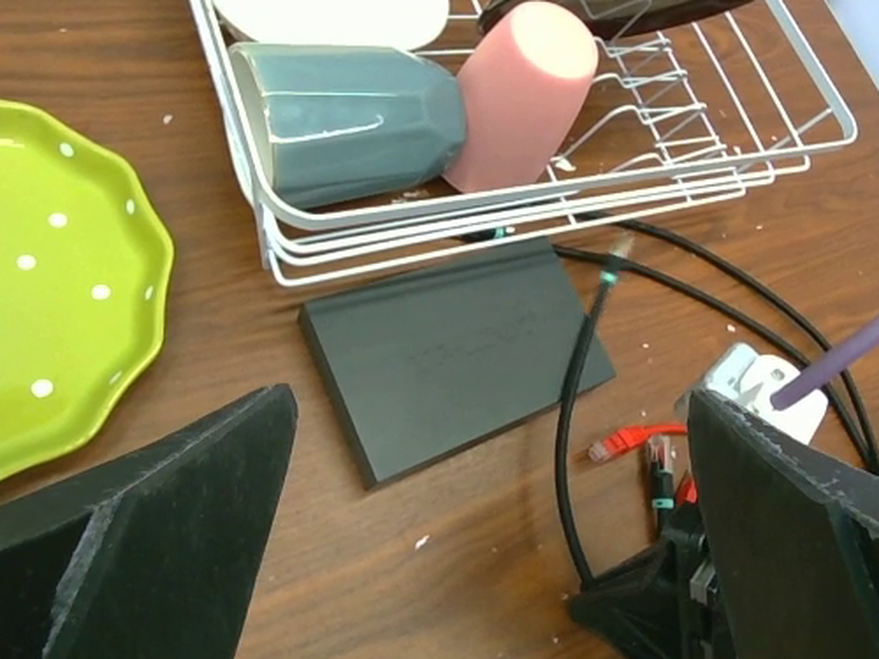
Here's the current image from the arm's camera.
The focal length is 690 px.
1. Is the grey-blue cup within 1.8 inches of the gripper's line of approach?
no
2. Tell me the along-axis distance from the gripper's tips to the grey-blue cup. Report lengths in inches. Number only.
7.7
